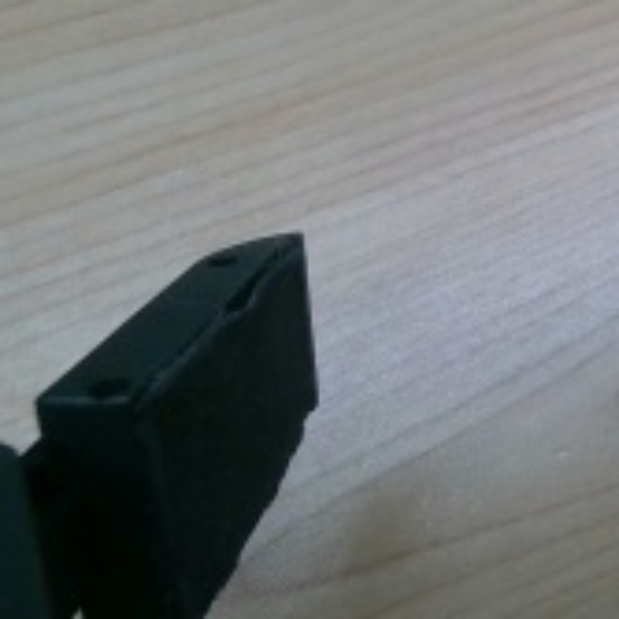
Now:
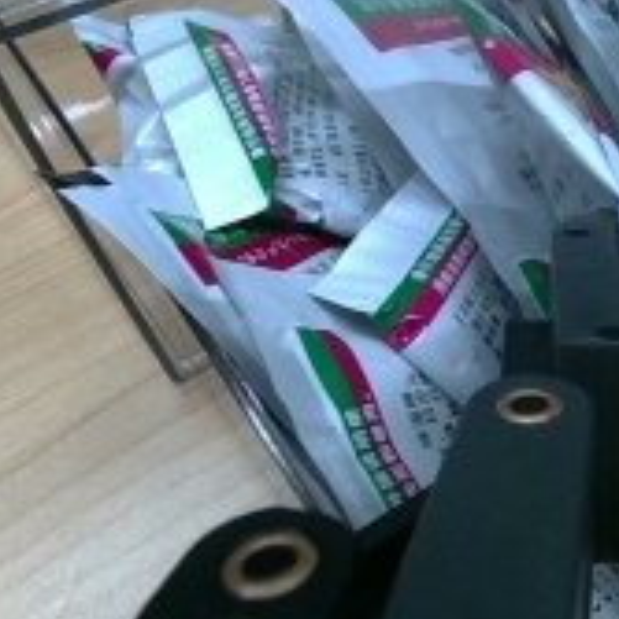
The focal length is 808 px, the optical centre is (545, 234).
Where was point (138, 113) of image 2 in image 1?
out of view
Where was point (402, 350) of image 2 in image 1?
out of view
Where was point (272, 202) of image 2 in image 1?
out of view
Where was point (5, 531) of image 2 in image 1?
out of view
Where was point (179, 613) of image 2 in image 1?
on the gripper
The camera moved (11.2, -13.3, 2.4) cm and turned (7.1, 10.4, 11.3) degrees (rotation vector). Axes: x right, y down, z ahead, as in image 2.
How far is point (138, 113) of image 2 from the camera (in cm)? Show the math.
Match in image 1: out of view, so can't triangulate
Depth ≈ 15.3 cm
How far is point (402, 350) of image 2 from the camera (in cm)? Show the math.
Match in image 1: out of view, so can't triangulate
Depth ≈ 11.3 cm
